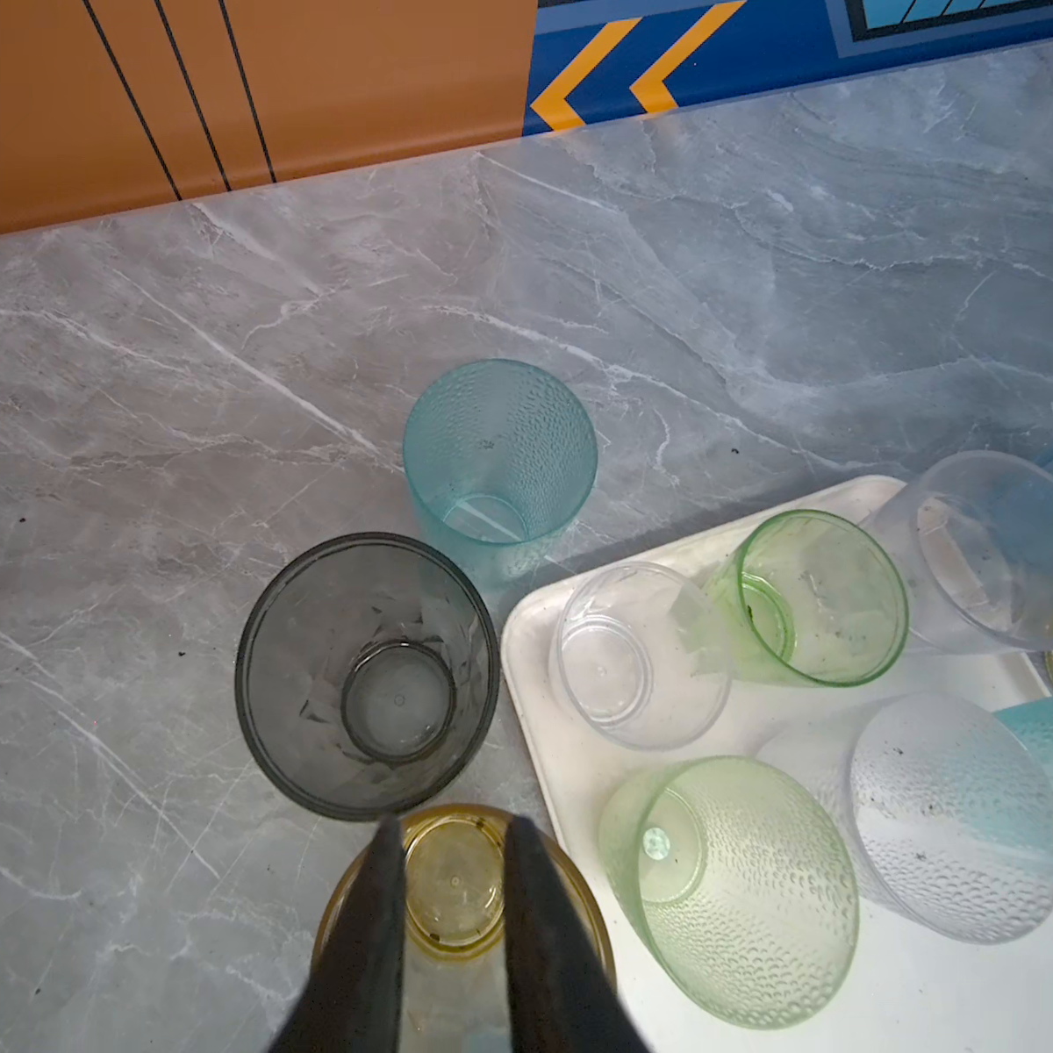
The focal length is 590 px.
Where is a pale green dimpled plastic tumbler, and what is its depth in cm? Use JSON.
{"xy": [727, 864], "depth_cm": 20.4}
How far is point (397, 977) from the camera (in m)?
0.079
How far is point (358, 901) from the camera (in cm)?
7.5
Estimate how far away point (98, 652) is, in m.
0.324
